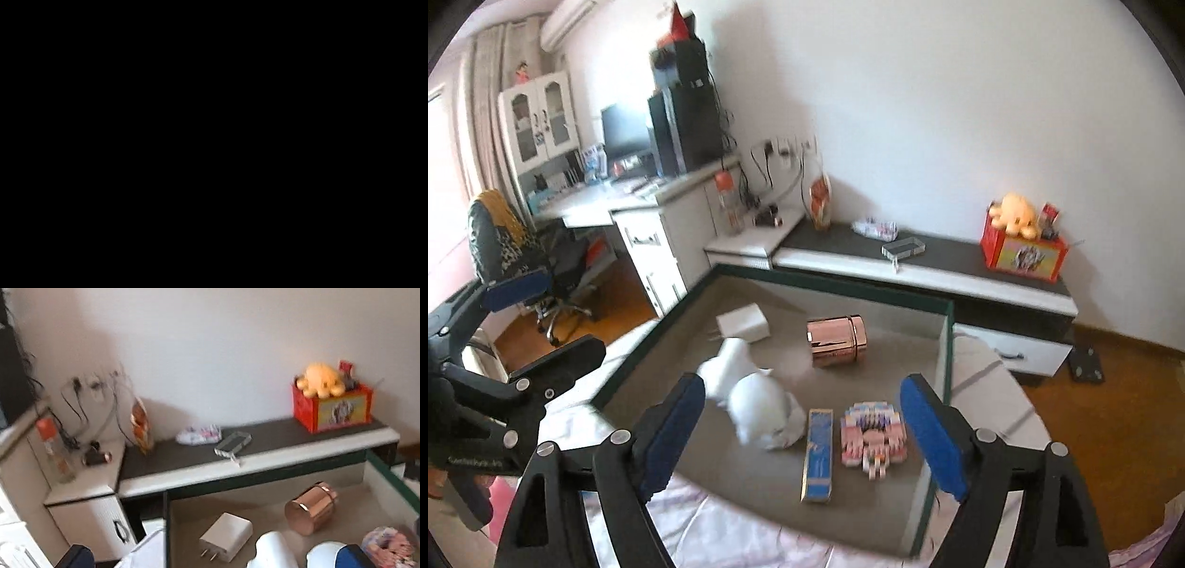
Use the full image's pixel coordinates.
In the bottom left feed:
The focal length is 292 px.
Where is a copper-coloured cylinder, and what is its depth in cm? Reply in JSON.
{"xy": [310, 514], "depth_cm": 29.3}
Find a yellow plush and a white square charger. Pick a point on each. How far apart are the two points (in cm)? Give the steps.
Yellow plush: pixel (323, 381), depth ≈ 108.4 cm
White square charger: pixel (226, 536), depth ≈ 31.1 cm
Gap in the image plane ≈ 59.3 cm
Depth gap = 108.4 - 31.1 = 77.3 cm
Distance = √(gap in the image plane² + depth gap²) = √(59.3² + 77.3²) = 97.4 cm
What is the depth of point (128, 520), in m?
1.04
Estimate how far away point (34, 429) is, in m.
0.95
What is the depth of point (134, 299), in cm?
100.1
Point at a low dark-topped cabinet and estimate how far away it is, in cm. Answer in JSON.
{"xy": [266, 445], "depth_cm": 113.5}
